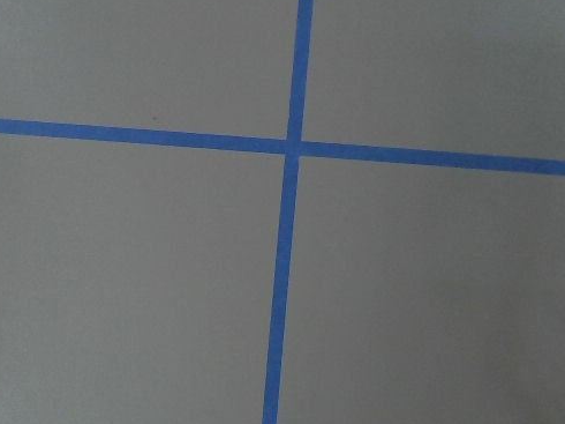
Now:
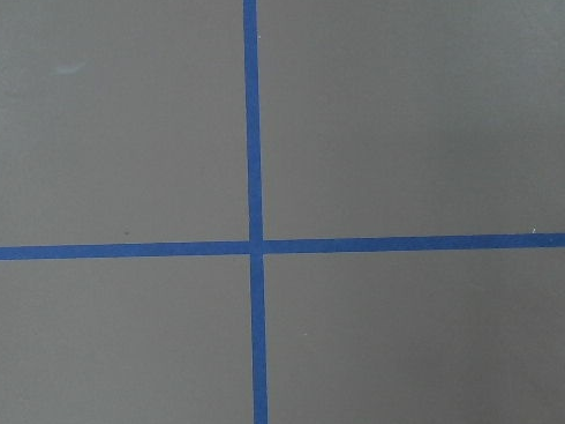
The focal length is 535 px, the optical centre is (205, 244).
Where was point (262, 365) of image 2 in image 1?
[285, 272]
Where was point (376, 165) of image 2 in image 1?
[432, 72]
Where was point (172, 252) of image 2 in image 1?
[202, 144]
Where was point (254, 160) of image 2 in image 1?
[301, 52]
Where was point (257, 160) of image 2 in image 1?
[305, 52]
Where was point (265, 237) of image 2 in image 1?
[303, 138]
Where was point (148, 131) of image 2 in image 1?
[188, 7]
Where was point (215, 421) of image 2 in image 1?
[229, 324]
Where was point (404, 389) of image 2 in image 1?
[428, 310]
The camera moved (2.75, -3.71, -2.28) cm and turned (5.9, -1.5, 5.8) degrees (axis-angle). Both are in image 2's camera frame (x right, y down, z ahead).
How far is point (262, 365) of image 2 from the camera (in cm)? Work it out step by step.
In image 1: (285, 272)
Lens distortion: small
Corrected for the turn = (285, 272) rotated by (-5.9, 1.5, -5.8) degrees = (306, 319)
Shift in y = 319 - 365 = -46 px
Pixels from centre = 319 - 244 = 75 px
Depth = (focal length · move down - pixels from centre · move ahead) / shift = (535 · (-3.71) - 75 · (-2.28)) / (-46) = (-1984.85 - (-171)) / (-46) = -1813.85 / (-46) = 39.4 cm
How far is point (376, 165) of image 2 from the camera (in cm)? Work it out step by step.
In image 1: (432, 72)
Lens distortion: small
Corrected for the turn = (432, 72) rotated by (-5.9, 1.5, -5.8) degrees = (426, 107)
Shift in y = 107 - 165 = -58 px
Pixels from centre = 107 - 244 = -137 px
Depth = (focal length · move down - pixels from centre · move ahead) / shift = (535 · (-3.71) - (-137) · (-2.28)) / (-58) = (-1984.85 - 312.36) / (-58) = -2297.21 / (-58) = 39.6 cm
